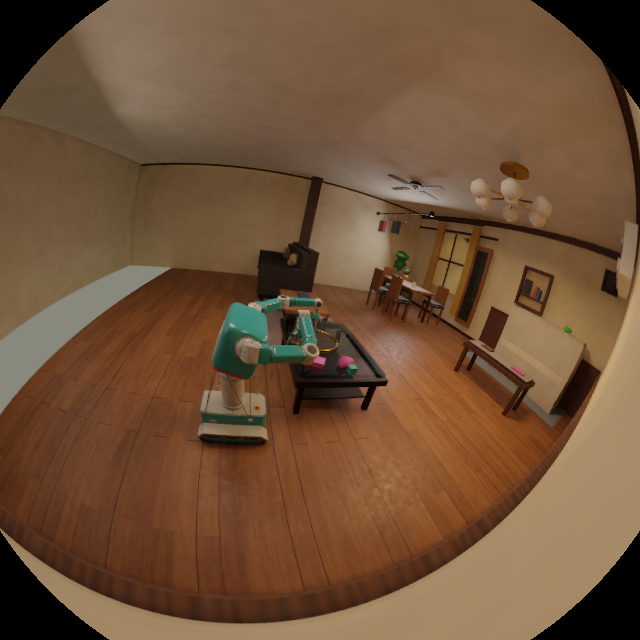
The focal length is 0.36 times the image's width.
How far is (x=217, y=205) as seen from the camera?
5.19m

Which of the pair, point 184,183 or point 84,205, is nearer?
point 84,205

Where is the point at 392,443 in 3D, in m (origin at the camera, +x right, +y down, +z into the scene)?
(0.610, 1.038, 1.686)

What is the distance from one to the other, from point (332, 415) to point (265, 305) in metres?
1.11

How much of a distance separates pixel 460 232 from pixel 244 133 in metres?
5.63

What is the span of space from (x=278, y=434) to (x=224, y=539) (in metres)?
0.91

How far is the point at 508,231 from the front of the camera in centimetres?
374.0

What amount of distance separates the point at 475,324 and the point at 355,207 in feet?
14.99

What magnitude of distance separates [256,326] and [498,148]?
298.8cm

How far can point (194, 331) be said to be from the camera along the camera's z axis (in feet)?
8.90

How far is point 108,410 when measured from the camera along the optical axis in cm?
119.5

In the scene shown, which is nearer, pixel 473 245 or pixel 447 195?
pixel 447 195

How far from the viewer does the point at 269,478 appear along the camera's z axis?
3.989ft

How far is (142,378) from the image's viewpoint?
1.67 m

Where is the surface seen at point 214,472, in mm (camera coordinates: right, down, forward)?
(-671, 970, 1139)

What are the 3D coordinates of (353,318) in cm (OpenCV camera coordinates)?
(65.3, -2.9, 447.3)

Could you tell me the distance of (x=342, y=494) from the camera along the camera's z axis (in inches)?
46.94

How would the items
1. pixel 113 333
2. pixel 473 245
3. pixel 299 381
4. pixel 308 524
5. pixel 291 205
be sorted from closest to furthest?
pixel 308 524 < pixel 299 381 < pixel 113 333 < pixel 473 245 < pixel 291 205

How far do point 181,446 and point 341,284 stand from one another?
6.30 metres

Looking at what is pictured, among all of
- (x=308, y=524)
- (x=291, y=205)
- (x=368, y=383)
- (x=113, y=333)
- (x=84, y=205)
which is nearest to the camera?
(x=308, y=524)

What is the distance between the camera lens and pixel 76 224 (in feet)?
7.72

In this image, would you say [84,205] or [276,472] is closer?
[276,472]

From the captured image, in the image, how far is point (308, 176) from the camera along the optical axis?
17.820 ft
